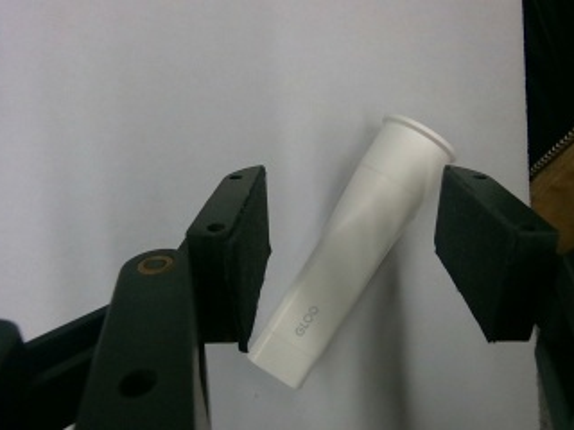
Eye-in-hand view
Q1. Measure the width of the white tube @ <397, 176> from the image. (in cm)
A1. 2.0 cm wide.

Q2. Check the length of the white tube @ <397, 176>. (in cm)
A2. I'd guess 9.2 cm.

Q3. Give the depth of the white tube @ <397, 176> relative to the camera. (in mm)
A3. Looks like 119 mm.

